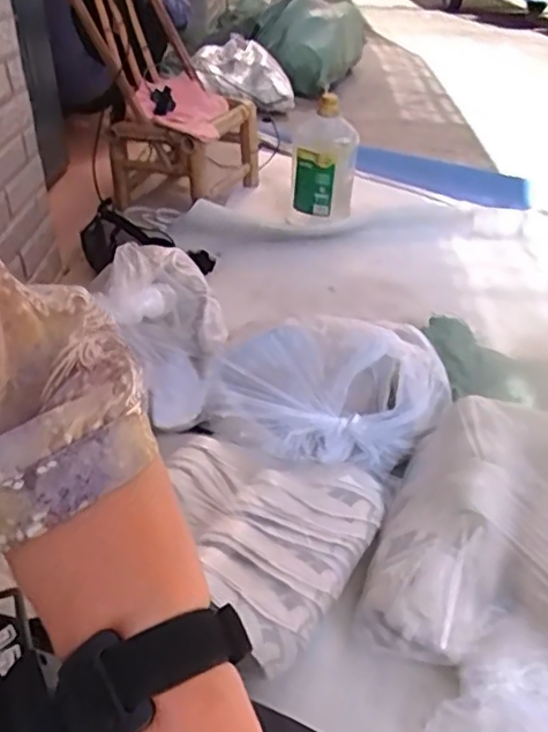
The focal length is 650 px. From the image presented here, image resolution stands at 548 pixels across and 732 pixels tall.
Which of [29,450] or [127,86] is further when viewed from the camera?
[127,86]

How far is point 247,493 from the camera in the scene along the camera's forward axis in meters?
0.78

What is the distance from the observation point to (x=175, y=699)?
0.23m

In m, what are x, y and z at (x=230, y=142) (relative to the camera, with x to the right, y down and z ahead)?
(-0.132, -0.671, 1.947)

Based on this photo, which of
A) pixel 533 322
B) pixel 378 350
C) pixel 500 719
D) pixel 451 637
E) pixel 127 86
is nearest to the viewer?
pixel 500 719

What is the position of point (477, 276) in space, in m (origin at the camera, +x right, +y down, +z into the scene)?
(0.509, -0.225, 1.644)

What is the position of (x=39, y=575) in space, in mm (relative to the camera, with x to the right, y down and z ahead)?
(-90, 80, 248)

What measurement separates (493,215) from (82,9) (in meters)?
1.19

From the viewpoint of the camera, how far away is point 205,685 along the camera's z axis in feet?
0.77

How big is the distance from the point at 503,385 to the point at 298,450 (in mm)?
479

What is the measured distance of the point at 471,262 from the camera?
1.69 m

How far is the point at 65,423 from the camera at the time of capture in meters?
0.24

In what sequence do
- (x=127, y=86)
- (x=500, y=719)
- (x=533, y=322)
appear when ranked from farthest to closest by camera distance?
(x=127, y=86), (x=533, y=322), (x=500, y=719)

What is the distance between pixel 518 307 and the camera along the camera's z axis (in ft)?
4.86

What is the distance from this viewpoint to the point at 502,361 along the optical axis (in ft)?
4.18

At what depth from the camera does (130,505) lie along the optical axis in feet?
0.83

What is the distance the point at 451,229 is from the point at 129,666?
1.69 meters

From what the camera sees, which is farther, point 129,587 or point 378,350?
point 378,350

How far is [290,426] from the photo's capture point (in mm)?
912

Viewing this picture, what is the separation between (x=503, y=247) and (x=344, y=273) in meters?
0.49

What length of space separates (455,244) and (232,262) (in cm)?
60.6

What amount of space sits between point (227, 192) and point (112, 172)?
0.40 metres
